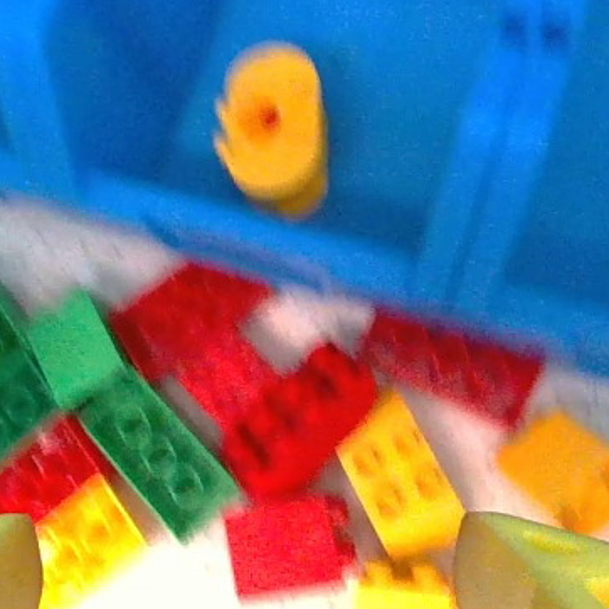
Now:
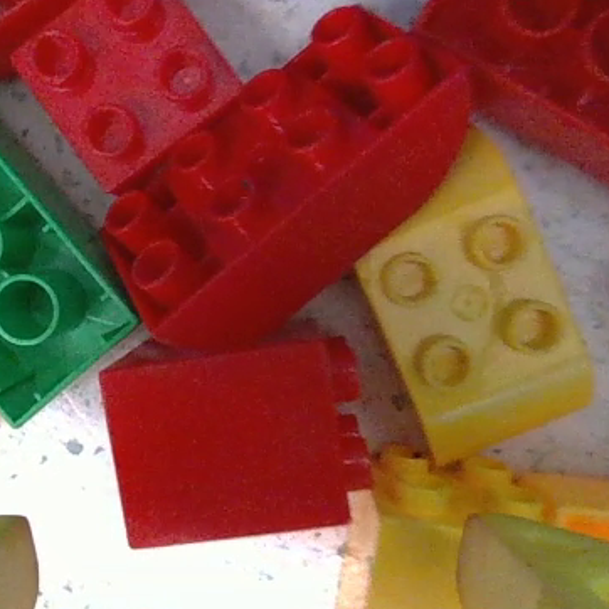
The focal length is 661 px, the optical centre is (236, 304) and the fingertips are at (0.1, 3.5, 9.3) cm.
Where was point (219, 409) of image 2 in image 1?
[278, 528]
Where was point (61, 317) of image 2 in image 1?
[201, 487]
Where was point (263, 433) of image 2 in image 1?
[301, 540]
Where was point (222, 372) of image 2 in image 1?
[279, 512]
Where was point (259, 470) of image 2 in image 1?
[300, 559]
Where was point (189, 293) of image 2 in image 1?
[259, 473]
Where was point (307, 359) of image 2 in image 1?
[318, 505]
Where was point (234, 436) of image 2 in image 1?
[286, 542]
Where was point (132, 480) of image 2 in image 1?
[237, 563]
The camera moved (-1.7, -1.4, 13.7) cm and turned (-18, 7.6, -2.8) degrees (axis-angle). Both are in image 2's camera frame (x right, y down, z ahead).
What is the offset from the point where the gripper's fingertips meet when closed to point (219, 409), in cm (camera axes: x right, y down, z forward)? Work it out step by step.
Match in image 1: (278, 528)
Lens distortion: small
Without the rotation = (278, 528) rotated by (18, -7.6, 2.8) degrees = (184, 312)
Parallax in y = 312 - 409 = -97 px
Pixels from centre = 312 - 304 = 8 px
Depth = (focal length * move down - pixels from centre * move ahead) / parallax = (661 * (-1.4) - 8 * 13.7) / (-97) = (-925.4 - 109.6) / (-97) = -1035 / (-97) = 10.7 cm
Right of the camera = (x - centre x) * depth / focal length = (219 - 236) * 10.7 / 661 = -0.3 cm
Down from the camera = (y - centre y) * depth / focal length = (409 - 304) * 10.7 / 661 = 1.7 cm
From the fingertips = (right, down, depth) - fingertips = (-0.3, 1.7, 10.7) - (0.1, 3.5, 9.3) = (-0.4, -1.8, 1.4) cm
Between the fingers? no
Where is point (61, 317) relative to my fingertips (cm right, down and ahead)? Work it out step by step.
Match in image 1: (201, 487)
Lens distortion: small
Without the rotation = (201, 487) rotated by (18, -7.6, 2.8) degrees = (110, 272)
Parallax in x = 110 - 61 = 49 px
Pixels from centre = 110 - 236 = -126 px
Depth = (focal length * move right - pixels from centre * move ahead) / parallax = (661 * (-1.7) - (-126) * 13.7) / 49 = (-1123.7 - (-1726.2)) / 49 = 602.5 / 49 = 12.3 cm
Right of the camera = (x - centre x) * depth / focal length = (61 - 236) * 12.3 / 661 = -3.3 cm
Down from the camera = (y - centre y) * depth / focal length = (317 - 304) * 12.3 / 661 = 0.2 cm
From the fingertips = (right, down, depth) - fingertips = (-3.3, 0.2, 12.3) - (0.1, 3.5, 9.3) = (-3.4, -3.3, 3.0) cm
Between the fingers? no
